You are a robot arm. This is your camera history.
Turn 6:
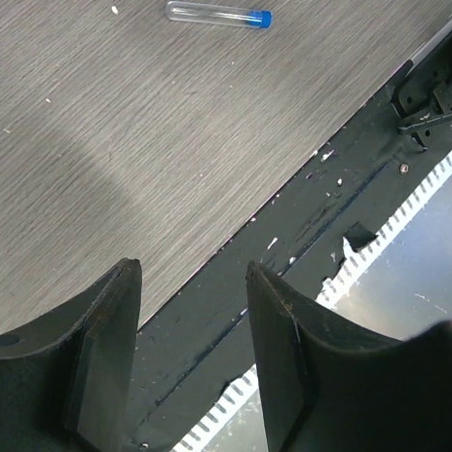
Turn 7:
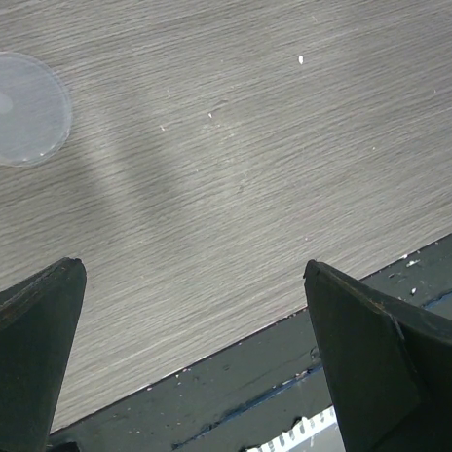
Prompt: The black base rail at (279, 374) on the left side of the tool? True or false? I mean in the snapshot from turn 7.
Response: False

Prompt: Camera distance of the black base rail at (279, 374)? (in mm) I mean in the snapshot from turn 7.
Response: Approximately 325mm

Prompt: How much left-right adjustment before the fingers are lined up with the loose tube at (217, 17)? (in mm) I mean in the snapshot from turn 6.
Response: 18mm to the right

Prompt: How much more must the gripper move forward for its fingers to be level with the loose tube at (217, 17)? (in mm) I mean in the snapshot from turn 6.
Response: Approximately 227mm

